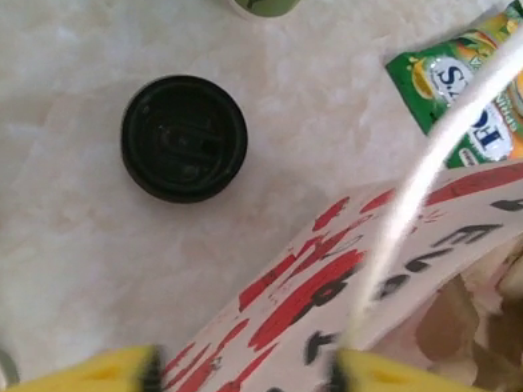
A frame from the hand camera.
[request] Is the black lid at column 184, row 138 small enough across to fit a 17 centimetres opening? True or false?
[reply] True
